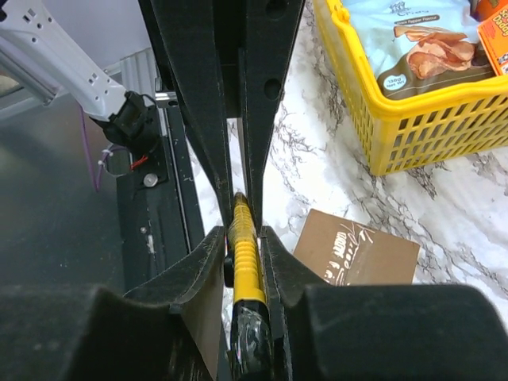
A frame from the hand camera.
Going 50 cm along the direction the fingers point: short of the yellow basket at pixel (x=456, y=121) still?
A: Yes
B: No
B
State the lateral offset of the yellow basket at pixel (x=456, y=121) with respect to the gripper tips.
A: right: 25 cm
B: left: 25 cm
A
